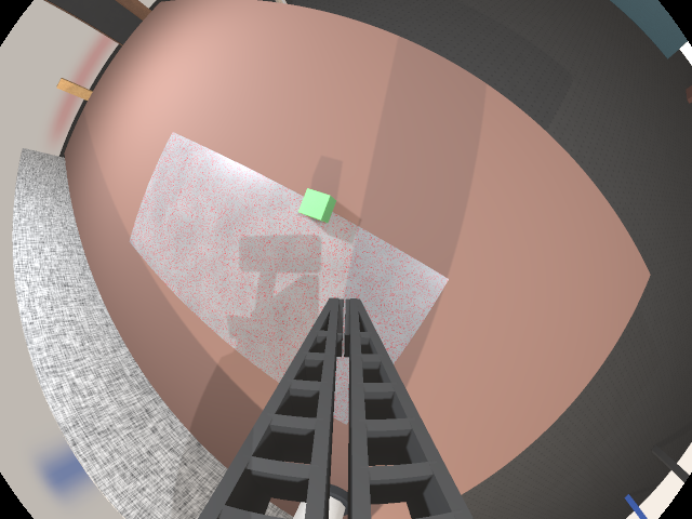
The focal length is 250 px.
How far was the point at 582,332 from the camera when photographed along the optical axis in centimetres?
21.6

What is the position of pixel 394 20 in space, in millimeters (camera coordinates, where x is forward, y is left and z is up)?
(843, -241, 1197)

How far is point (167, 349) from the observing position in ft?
1.13

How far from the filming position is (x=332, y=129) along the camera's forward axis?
27.8 cm

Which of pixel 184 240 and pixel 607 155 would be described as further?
pixel 607 155

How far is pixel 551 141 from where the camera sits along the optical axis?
221 mm

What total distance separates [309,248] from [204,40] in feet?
1.72

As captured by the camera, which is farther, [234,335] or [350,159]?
[234,335]

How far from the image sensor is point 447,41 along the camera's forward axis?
799 mm

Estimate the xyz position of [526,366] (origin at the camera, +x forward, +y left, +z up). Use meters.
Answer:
(0.234, -0.219, -0.130)

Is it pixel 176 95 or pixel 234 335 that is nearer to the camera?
pixel 234 335

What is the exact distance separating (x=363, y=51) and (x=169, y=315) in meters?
0.50

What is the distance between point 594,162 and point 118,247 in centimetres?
165.9

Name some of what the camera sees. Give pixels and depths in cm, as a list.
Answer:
- block (317,205): 25.5 cm

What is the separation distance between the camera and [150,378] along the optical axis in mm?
361

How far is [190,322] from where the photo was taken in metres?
0.33

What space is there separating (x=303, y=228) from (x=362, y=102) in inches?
6.86

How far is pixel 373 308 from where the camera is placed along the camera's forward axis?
0.891 feet
